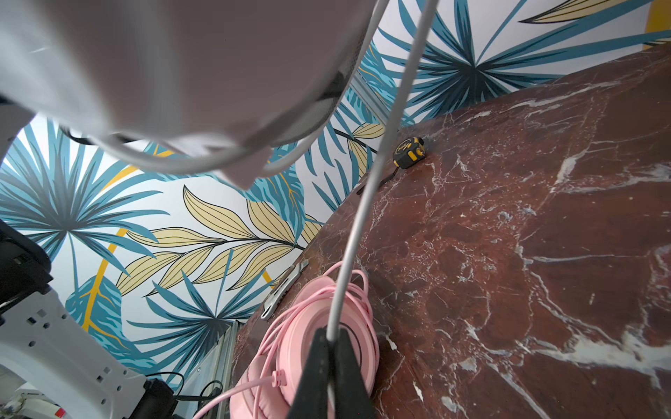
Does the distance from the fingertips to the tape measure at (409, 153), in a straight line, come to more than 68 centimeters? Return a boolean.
False
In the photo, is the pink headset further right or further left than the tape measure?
Left.
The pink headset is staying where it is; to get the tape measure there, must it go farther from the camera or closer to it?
Closer.
